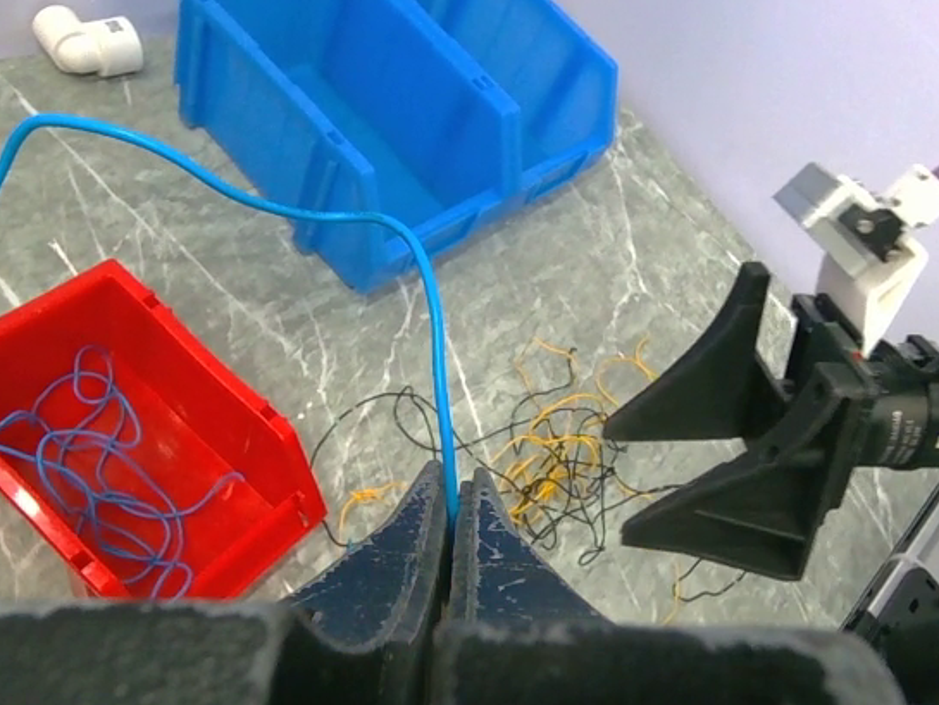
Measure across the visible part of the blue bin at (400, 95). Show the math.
True size ≈ 36.1 cm
Edges: (181, 114), (614, 114)
Apparent size = 614 − 181 = 433 px
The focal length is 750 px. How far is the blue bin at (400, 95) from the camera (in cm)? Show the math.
Depth = focal length × true size / apparent size = 750 × 36.1 / 433 = 62.5 cm
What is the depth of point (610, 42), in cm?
85.1
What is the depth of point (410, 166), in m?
0.63
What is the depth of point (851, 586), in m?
0.61
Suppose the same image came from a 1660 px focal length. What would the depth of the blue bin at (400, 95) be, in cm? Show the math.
Depth = focal length × true size / apparent size = 1660 × 36.1 / 433 = 138.4 cm
